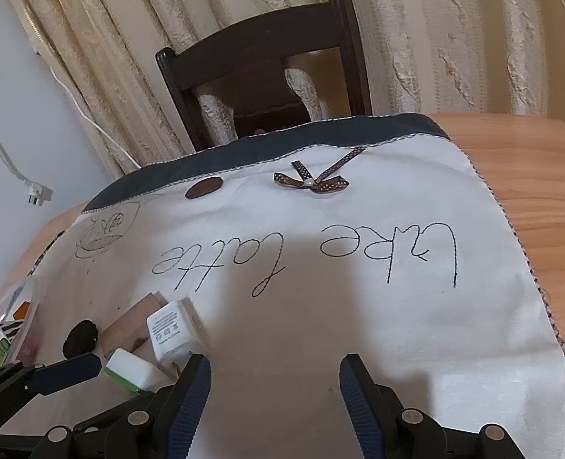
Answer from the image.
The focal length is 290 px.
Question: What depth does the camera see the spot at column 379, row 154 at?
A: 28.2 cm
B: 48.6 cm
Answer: A

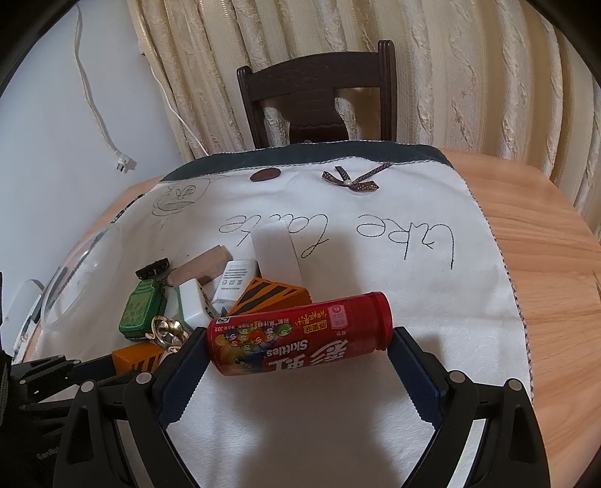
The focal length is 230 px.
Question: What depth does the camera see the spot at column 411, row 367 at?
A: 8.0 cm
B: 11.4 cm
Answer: A

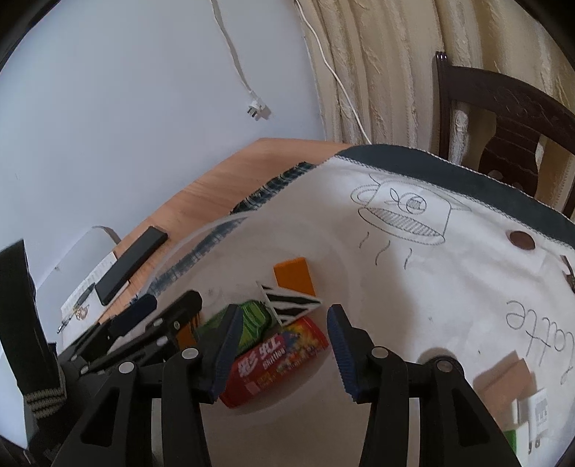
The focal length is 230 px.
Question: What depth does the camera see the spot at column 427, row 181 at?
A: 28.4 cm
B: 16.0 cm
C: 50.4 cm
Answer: A

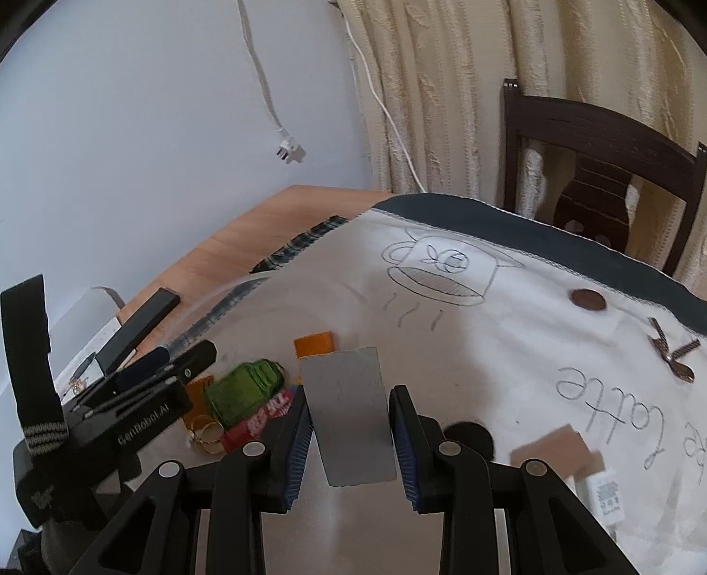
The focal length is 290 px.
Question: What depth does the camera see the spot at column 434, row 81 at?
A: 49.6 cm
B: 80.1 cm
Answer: A

